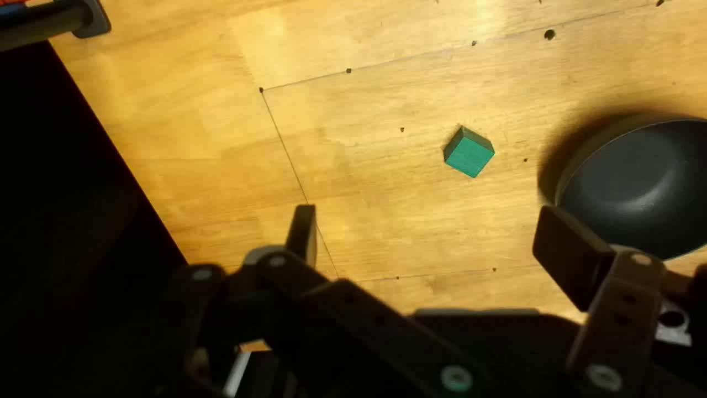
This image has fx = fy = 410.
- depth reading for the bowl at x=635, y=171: 48.1 centimeters.
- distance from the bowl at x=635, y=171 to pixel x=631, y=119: 8.5 centimeters.
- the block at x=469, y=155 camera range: 46.7 centimeters.
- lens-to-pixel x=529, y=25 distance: 41.4 centimeters.
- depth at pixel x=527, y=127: 47.1 centimeters.
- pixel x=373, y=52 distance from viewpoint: 44.7 centimeters.
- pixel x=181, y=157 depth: 54.9 centimeters.
